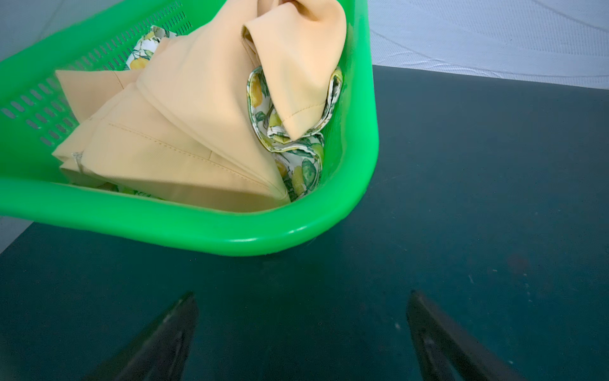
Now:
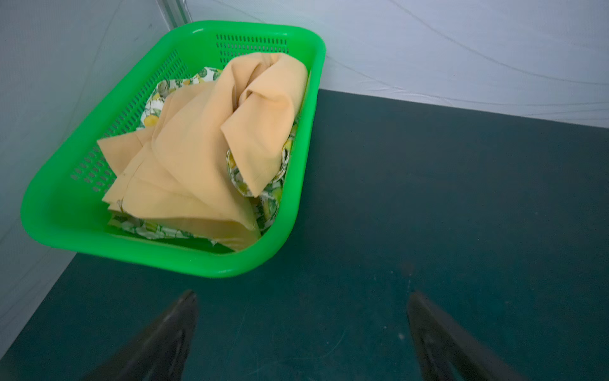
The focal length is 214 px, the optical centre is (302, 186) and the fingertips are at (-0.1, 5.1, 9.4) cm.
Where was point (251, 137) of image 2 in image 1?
[290, 46]
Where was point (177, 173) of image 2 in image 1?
[172, 106]
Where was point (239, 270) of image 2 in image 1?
[271, 240]
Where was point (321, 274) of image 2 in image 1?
[386, 275]
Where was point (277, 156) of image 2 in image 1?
[322, 88]
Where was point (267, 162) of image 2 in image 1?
[309, 96]
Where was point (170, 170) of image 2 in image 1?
[161, 105]
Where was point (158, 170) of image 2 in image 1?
[143, 111]
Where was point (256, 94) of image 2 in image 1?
[292, 2]
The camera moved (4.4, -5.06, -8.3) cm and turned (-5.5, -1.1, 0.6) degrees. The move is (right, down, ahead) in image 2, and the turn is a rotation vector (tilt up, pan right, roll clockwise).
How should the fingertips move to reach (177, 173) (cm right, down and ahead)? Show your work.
Match in image 1: (172, 106)
Lens distortion: small
Corrected for the turn = (172, 106) rotated by (5.5, 1.1, -0.6) degrees = (171, 84)
Disparity in y = 84 - 173 = -89 px
Pixels from centre = 84 - 186 = -102 px
Depth = (focal length × move down - pixels from centre × move ahead) / disparity = (214 × (-5.06) - (-102) × (-8.3)) / (-89) = (-1082.84 - 846.6) / (-89) = -1929.44 / (-89) = 21.7 cm
Right of the camera = (x - centre x) × depth / focal length = (177 - 302) × 21.7 / 214 = -12.7 cm
Down from the camera = (y - centre y) × depth / focal length = (173 - 186) × 21.7 / 214 = -1.3 cm
Offset = (right, down, depth) - fingertips = (-12.7, -1.3, 21.7) - (-0.1, 5.1, 9.4) = (-12.6, -6.4, 12.3) cm
If I closed now, would that point be between the fingertips? no
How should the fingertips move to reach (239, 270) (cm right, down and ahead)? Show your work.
Match in image 1: (271, 240)
Lens distortion: small
Corrected for the turn = (271, 240) rotated by (5.5, 1.1, -0.6) degrees = (276, 219)
Disparity in y = 219 - 270 = -51 px
Pixels from centre = 219 - 186 = 33 px
Depth = (focal length × move down - pixels from centre × move ahead) / disparity = (214 × (-5.06) - 33 × (-8.3)) / (-51) = (-1082.84 - (-273.9)) / (-51) = -808.94 / (-51) = 15.9 cm
Right of the camera ≈ -4.6 cm
Down from the camera ≈ 5.8 cm
Offset = (right, down, depth) - fingertips = (-4.6, 5.8, 15.9) - (-0.1, 5.1, 9.4) = (-4.5, 0.7, 6.5) cm
If I closed now, would that point be between the fingertips? no
